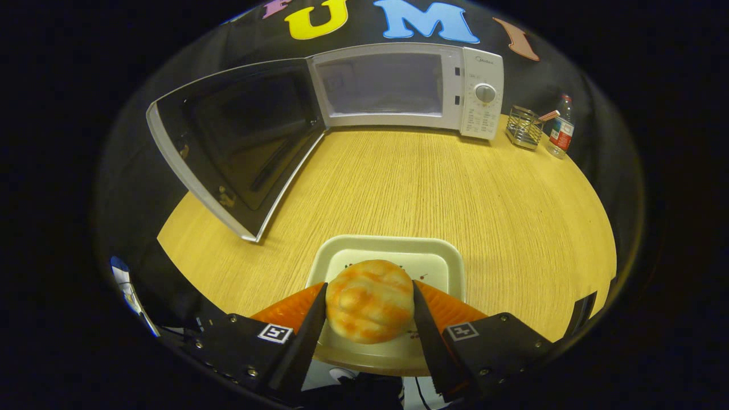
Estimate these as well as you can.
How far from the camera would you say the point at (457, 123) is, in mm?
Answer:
Approx. 292 millimetres
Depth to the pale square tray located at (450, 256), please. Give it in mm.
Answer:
Approx. 163 millimetres
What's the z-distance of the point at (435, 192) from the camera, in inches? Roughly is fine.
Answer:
Approx. 9 inches
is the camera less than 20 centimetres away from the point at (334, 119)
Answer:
No
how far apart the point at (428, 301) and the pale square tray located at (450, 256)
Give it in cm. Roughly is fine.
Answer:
Approx. 7 centimetres
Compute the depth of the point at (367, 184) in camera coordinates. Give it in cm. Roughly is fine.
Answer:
Approx. 26 centimetres
